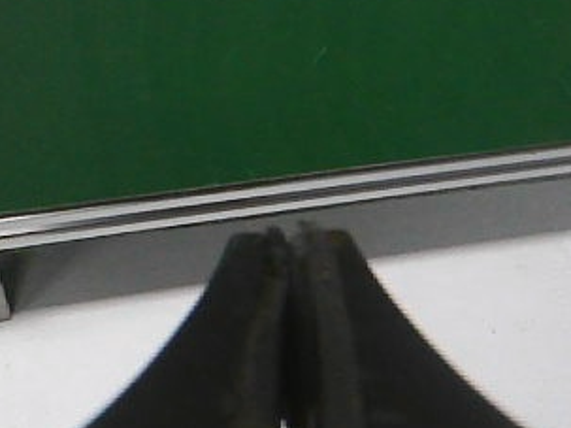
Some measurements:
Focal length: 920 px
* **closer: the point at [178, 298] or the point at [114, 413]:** the point at [114, 413]
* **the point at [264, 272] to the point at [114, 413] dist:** 3.2 centimeters
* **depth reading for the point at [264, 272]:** 10.7 centimeters
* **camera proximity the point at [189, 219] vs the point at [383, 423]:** the point at [383, 423]
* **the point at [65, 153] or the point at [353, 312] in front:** the point at [353, 312]
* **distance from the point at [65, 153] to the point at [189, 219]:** 5.3 centimeters
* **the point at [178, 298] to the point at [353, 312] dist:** 30.7 centimeters
